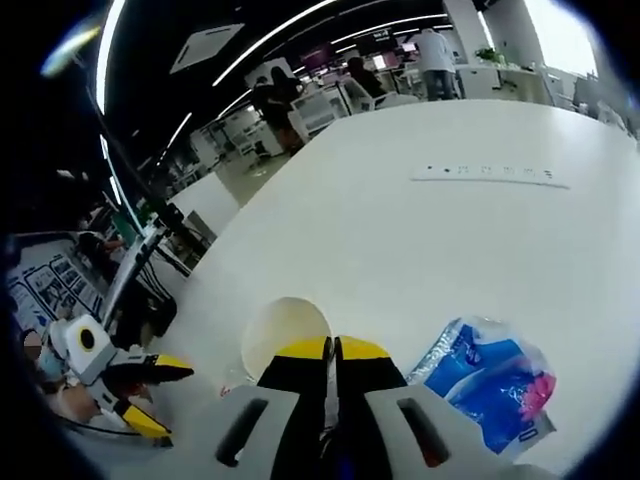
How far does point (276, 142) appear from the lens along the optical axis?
359.8 cm

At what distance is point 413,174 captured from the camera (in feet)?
1.07

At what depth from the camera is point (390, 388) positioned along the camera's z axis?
0.07m

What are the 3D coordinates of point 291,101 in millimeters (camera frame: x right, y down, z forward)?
(-531, -1987, 2434)

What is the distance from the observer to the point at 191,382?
0.21m

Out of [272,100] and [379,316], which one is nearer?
[379,316]

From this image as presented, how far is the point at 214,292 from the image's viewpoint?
13.19 inches

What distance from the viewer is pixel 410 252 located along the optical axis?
227mm

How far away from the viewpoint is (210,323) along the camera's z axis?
284 mm

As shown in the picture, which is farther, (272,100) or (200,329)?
(272,100)

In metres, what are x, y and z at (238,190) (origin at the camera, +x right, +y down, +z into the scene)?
(-1.590, -0.933, 3.376)

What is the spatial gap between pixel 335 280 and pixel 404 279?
81 mm

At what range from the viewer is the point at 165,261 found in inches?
47.74

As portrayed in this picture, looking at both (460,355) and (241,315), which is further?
(241,315)

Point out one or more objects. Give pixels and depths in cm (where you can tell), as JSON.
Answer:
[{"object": "paper cup", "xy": [282, 328], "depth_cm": 13.2}, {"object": "thin white strip", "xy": [490, 172], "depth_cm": 25.2}, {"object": "blue packet", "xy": [492, 385]}]

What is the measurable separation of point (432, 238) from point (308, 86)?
324.9 cm

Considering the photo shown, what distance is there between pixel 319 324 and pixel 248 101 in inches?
227.44

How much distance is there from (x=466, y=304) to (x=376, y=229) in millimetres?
153
